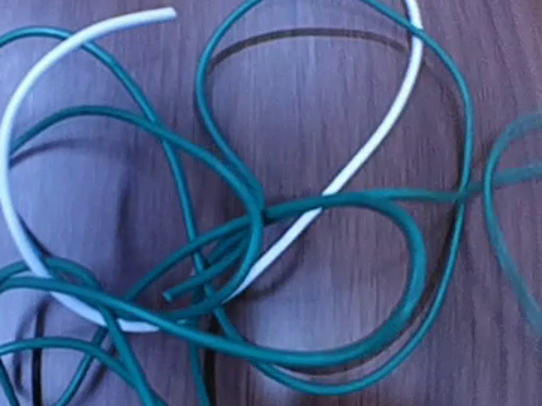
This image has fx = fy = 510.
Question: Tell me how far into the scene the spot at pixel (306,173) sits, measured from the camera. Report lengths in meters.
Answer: roughly 0.102 m

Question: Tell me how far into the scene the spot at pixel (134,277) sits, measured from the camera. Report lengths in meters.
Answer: roughly 0.094 m

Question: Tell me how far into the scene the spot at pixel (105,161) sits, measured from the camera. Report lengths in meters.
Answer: roughly 0.098 m

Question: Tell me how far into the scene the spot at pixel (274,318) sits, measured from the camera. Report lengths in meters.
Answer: roughly 0.097 m

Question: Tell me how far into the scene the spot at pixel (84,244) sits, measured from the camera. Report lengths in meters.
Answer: roughly 0.095 m

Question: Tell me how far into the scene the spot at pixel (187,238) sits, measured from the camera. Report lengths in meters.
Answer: roughly 0.096 m

